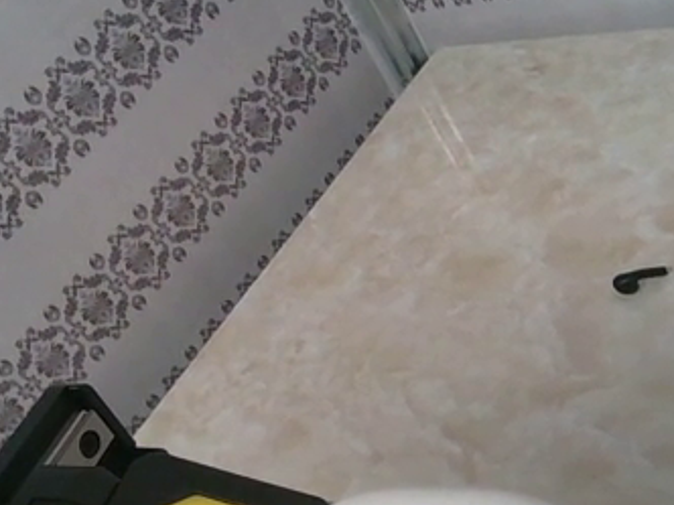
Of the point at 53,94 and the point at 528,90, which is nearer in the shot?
the point at 53,94

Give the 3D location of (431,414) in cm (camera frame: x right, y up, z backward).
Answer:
(6.2, -10.6, -51.4)

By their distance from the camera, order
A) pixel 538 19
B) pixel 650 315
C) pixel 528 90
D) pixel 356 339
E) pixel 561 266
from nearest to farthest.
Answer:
1. pixel 650 315
2. pixel 561 266
3. pixel 356 339
4. pixel 528 90
5. pixel 538 19

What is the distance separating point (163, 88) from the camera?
734mm

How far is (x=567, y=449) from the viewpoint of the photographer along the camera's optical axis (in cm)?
44.3

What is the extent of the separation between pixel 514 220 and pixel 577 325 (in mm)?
126

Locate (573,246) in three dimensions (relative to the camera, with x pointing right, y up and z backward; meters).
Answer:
(0.163, 0.003, -0.555)

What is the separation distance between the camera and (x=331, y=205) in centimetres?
75.7

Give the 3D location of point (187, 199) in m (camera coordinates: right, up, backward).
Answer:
(-0.140, 0.048, -0.760)

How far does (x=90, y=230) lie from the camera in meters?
0.700

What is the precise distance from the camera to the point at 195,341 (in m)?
0.781

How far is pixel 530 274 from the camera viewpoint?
1.827ft

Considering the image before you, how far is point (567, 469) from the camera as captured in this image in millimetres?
434

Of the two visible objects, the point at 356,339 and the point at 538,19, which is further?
the point at 538,19

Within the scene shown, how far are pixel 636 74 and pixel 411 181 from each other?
200mm

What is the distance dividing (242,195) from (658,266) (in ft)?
1.401

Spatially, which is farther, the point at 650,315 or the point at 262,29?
the point at 262,29

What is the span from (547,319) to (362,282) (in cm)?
17.5

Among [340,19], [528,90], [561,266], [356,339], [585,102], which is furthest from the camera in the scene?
[340,19]

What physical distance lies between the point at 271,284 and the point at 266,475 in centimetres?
20.9

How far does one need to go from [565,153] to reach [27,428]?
0.539 metres

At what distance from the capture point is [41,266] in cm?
67.4

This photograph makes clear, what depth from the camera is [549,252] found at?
0.562 metres
